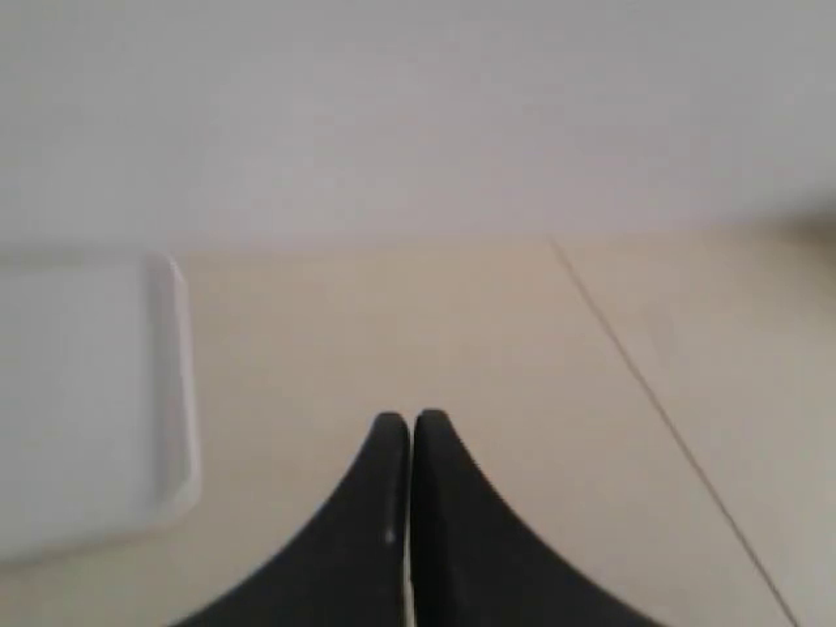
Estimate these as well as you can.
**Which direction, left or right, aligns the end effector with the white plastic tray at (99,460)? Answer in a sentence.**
To center on the white plastic tray, the arm must translate left.

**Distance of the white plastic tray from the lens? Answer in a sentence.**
The white plastic tray has a depth from the camera of 16.4 inches.

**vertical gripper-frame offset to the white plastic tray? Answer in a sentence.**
The end-effector-frame vertical offset from the gripper line to the white plastic tray comes out to 7.0 inches down.

